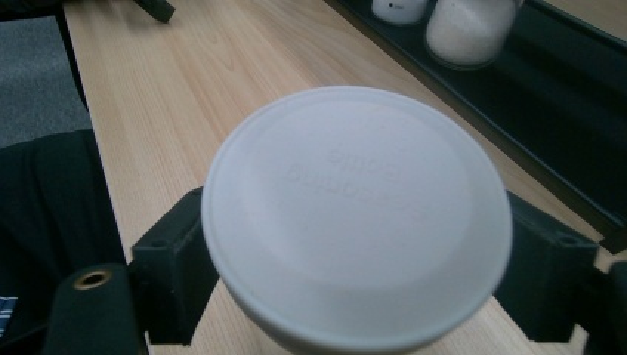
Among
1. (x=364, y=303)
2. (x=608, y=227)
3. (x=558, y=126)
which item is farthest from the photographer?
(x=558, y=126)

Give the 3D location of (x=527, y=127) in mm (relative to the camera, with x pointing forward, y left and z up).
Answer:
(245, -164, 38)

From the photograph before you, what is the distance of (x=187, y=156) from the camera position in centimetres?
23.9

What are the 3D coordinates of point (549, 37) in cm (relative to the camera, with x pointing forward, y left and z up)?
(32.1, -23.7, 14.1)

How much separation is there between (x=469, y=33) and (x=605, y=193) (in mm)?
150

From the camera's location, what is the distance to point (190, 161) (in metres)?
0.236

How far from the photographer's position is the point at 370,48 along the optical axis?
324 millimetres

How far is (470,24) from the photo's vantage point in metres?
0.253

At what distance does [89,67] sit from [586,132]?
428mm

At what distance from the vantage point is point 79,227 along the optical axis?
27.1 centimetres

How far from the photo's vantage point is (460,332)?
0.173 meters

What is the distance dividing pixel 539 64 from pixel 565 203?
5.84 inches

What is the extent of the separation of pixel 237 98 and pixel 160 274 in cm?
23.3

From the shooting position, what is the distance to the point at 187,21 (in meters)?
0.348

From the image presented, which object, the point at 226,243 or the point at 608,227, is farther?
the point at 608,227

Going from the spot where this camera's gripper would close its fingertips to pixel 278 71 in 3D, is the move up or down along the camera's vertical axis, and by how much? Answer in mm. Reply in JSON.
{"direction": "up", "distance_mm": 105}

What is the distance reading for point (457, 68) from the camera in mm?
282

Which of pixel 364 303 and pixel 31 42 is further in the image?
pixel 31 42

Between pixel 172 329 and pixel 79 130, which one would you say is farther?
pixel 79 130

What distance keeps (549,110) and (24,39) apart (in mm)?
2002

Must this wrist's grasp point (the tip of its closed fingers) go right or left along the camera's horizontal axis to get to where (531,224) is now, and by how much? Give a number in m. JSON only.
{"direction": "right", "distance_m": 0.040}

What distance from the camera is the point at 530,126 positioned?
246mm

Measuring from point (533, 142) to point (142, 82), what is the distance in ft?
1.070

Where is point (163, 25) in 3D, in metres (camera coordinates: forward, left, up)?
(0.342, 0.160, 0.162)

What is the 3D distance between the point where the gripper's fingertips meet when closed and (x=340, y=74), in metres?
0.213

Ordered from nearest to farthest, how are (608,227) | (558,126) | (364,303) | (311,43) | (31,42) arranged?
(364,303)
(608,227)
(558,126)
(311,43)
(31,42)

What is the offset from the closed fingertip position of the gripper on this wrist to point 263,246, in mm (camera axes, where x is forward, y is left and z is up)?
(-52, 18, -6)
